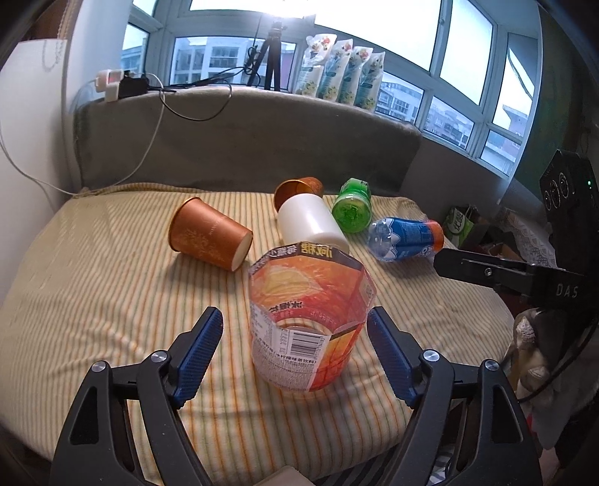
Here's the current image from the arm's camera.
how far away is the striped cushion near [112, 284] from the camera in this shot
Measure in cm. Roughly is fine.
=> 21 centimetres
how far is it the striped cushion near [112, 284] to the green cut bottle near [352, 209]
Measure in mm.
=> 350 millimetres
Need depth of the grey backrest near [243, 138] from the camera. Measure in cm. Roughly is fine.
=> 41 centimetres
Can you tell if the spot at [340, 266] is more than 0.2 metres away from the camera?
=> no
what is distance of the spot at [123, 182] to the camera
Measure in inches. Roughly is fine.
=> 15 inches
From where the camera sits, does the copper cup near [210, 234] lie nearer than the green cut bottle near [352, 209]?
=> yes
